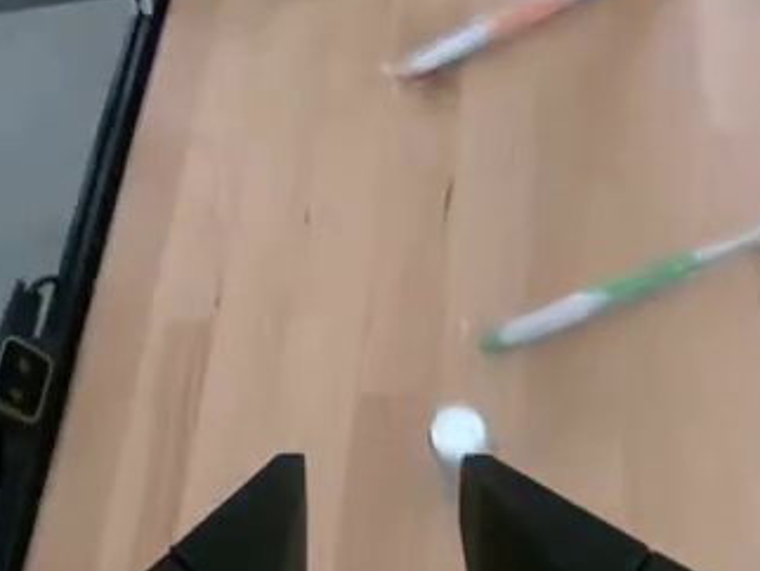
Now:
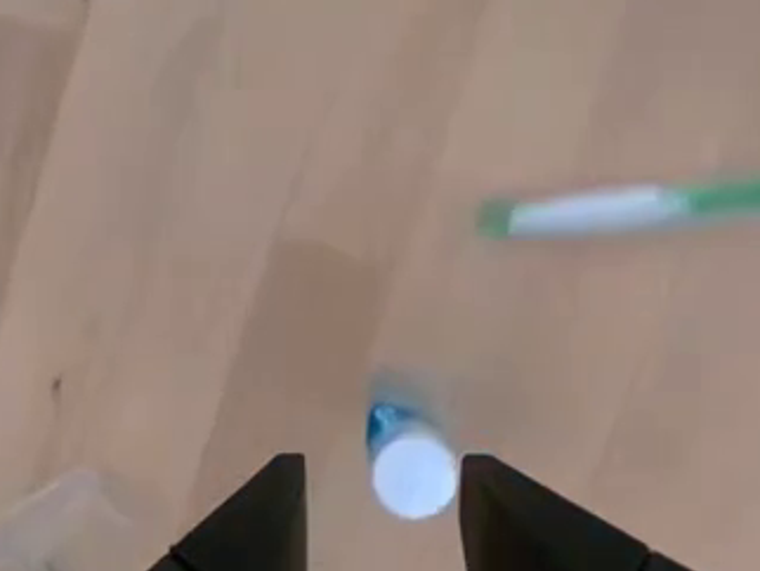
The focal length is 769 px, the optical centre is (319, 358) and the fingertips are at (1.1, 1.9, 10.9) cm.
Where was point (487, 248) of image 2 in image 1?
[491, 362]
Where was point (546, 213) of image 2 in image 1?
[523, 323]
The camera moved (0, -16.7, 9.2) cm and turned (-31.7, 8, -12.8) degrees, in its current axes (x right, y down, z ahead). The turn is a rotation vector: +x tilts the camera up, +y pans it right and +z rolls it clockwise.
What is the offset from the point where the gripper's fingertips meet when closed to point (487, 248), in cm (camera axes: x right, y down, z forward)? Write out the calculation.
In image 1: (491, 362)
Lens distortion: small
Without the rotation = (491, 362) rotated by (31.7, -8, 12.8) degrees = (444, -68)
Disparity in y = -68 - 248 = -316 px
Pixels from centre = -68 - 358 = -426 px
Depth = (focal length * move down - pixels from centre * move ahead) / disparity = (769 * (-16.7) - (-426) * 9.2) / (-316) = (-12842.3 - (-3919.2)) / (-316) = -8923.1 / (-316) = 28.2 cm
Right of the camera = (x - centre x) * depth / focal length = (487 - 319) * 28.2 / 769 = 6.2 cm
Down from the camera = (y - centre y) * depth / focal length = (248 - 358) * 28.2 / 769 = -4.0 cm
From the fingertips = (right, down, depth) - fingertips = (6.2, -4.0, 28.2) - (1.1, 1.9, 10.9) = (5.1, -5.9, 17.3) cm
Is that point where the fingertips would close? no
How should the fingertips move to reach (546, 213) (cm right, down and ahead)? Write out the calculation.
In image 1: (523, 323)
Lens distortion: small
Without the rotation = (523, 323) rotated by (31.7, -8, 12.8) degrees = (493, -107)
Disparity in y = -107 - 213 = -320 px
Pixels from centre = -107 - 358 = -465 px
Depth = (focal length * move down - pixels from centre * move ahead) / disparity = (769 * (-16.7) - (-465) * 9.2) / (-320) = (-12842.3 - (-4278)) / (-320) = -8564.3 / (-320) = 26.8 cm
Right of the camera = (x - centre x) * depth / focal length = (546 - 319) * 26.8 / 769 = 7.9 cm
Down from the camera = (y - centre y) * depth / focal length = (213 - 358) * 26.8 / 769 = -5.1 cm
From the fingertips = (right, down, depth) - fingertips = (7.9, -5.1, 26.8) - (1.1, 1.9, 10.9) = (6.8, -7.0, 15.9) cm
Is that point where the fingertips would close? no
